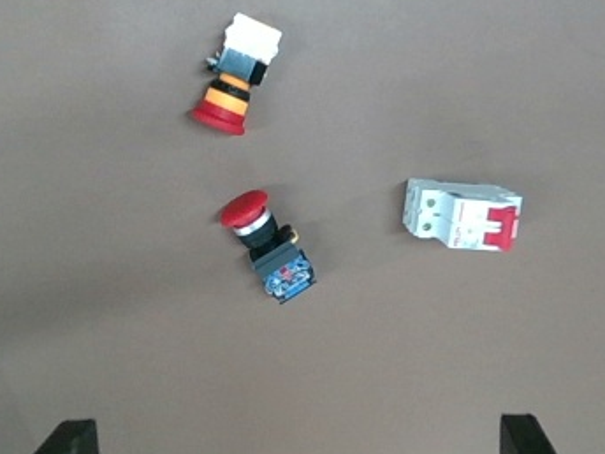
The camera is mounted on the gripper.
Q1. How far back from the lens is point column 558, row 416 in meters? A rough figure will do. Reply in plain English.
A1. Roughly 0.60 m.

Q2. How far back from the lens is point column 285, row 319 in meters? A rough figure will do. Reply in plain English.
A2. Roughly 0.53 m.

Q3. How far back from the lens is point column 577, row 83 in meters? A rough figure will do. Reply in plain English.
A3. Roughly 0.51 m.

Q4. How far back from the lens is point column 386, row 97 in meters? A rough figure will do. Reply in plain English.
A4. Roughly 0.50 m.

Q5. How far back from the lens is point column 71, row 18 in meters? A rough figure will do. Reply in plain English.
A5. Roughly 0.45 m.

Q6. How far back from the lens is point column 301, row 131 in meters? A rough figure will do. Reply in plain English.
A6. Roughly 0.49 m.

